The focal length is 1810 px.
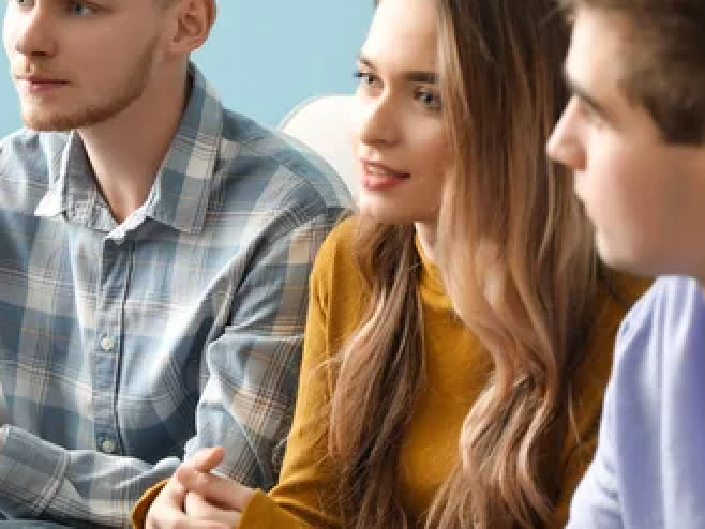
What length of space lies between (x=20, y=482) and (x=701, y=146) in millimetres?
986

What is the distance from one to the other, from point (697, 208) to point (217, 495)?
0.57m

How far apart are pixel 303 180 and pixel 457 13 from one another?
0.39 metres

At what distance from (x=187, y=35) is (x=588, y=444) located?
767 millimetres

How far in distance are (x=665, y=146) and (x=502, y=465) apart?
1.74ft

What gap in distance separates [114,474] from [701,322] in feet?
2.59

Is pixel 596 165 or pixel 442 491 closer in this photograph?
pixel 596 165

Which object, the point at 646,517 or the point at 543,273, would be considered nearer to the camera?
the point at 646,517

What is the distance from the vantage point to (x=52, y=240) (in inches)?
82.4

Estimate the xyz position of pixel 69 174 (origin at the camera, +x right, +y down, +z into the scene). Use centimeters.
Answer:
(-33, -10, 207)

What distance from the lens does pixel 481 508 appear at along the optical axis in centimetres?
161

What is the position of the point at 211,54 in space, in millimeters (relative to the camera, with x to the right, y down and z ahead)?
(-227, -338, 2901)

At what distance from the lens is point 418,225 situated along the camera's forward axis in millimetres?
1728

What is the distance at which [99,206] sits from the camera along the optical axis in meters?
2.05

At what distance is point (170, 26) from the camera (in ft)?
6.87

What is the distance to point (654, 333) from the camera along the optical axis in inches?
53.2

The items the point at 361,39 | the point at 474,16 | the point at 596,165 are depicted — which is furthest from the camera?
the point at 361,39

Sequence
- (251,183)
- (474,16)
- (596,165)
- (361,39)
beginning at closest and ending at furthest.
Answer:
1. (596,165)
2. (474,16)
3. (251,183)
4. (361,39)

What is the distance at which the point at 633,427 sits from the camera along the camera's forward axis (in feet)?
4.38

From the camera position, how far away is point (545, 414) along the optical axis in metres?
1.62

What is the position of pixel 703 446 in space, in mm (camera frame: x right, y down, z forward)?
(249, 129, 1285)

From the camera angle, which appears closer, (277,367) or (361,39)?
(277,367)

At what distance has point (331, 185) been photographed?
2.00m
